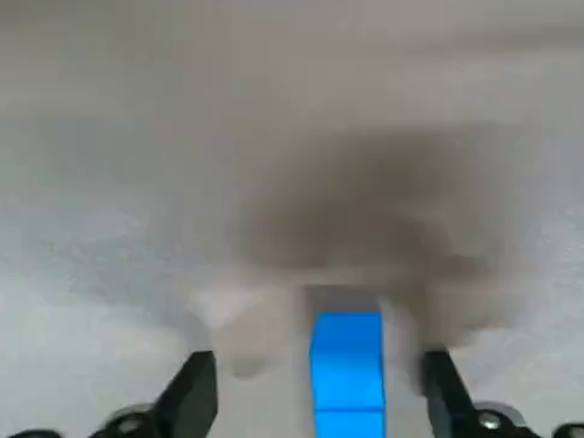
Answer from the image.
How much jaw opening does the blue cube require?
0.018 m
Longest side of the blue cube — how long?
0.027 m
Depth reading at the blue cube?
0.120 m
